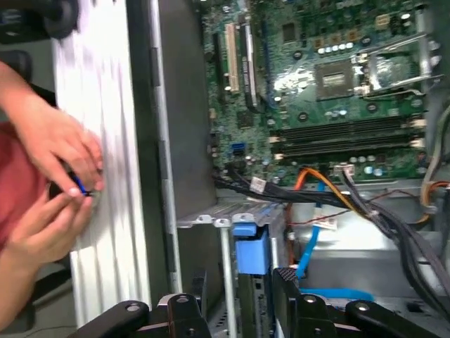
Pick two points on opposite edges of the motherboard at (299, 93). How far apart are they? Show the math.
Real size: about 24.7 cm
Opposite edges: (209, 93), (425, 93)
Size in the image = 425 - 209 = 216 px
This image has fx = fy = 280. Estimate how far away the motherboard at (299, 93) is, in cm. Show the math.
Depth = focal length * real size / size in the image = 280 * 24.7 / 216 = 32.0 cm
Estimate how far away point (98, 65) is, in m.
0.457
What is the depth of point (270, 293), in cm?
21.8
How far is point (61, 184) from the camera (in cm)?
41.4
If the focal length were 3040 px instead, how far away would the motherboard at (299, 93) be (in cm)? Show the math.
Depth = focal length * real size / size in the image = 3040 * 24.7 / 216 = 347.6 cm
